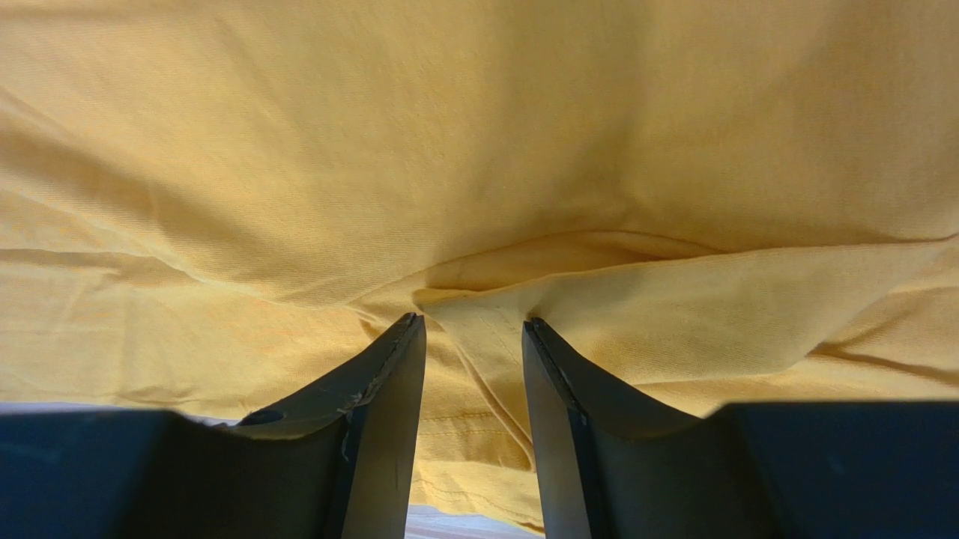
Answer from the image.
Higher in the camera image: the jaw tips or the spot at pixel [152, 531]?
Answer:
the jaw tips
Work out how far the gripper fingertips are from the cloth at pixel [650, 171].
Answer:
approx 6.8cm
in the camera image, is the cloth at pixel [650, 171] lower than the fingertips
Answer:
no
